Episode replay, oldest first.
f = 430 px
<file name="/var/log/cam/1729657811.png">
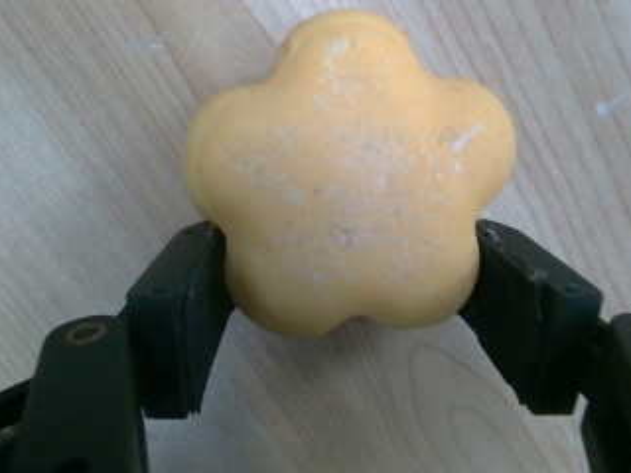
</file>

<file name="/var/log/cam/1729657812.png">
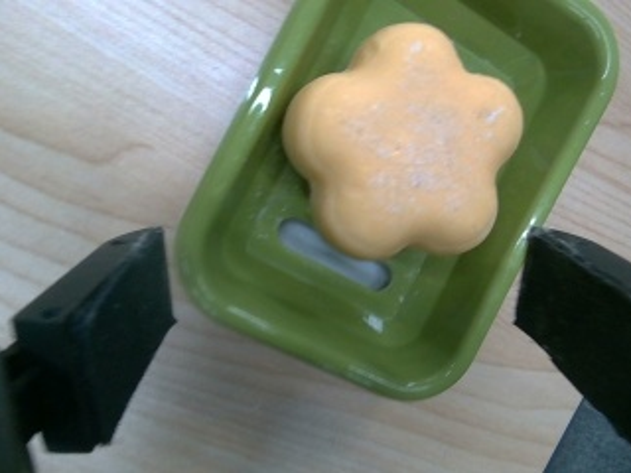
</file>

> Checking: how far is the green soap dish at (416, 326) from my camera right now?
About 144 millimetres.
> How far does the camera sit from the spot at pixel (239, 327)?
About 111 millimetres.
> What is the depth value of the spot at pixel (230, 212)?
About 121 millimetres.
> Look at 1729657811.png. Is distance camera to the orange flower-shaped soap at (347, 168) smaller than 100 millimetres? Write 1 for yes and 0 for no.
1
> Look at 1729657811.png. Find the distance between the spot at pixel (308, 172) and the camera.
About 71 millimetres.
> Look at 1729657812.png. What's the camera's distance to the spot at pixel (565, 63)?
About 132 millimetres.
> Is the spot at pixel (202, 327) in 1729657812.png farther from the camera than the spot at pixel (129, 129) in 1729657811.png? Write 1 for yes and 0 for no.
1
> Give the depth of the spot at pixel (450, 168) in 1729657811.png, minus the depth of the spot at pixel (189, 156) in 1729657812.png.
-65 millimetres.
